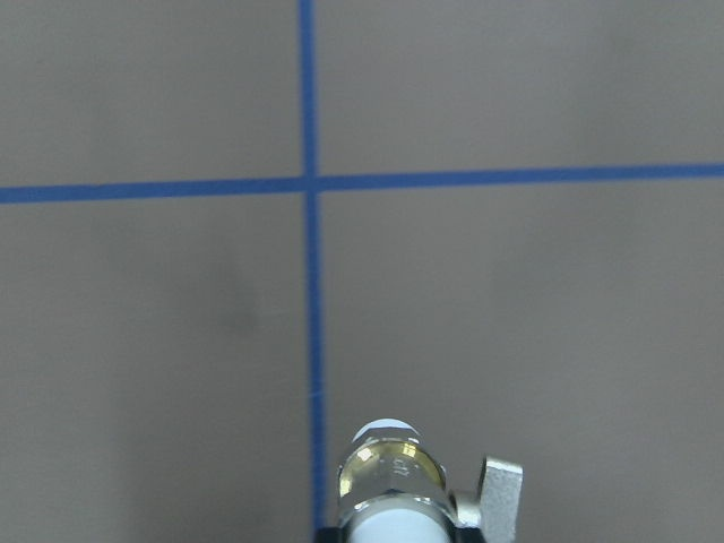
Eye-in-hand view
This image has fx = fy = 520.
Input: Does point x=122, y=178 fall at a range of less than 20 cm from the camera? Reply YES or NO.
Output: NO.
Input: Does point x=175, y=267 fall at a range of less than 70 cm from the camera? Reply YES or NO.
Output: YES.
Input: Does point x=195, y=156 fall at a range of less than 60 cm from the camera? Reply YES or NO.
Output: YES.
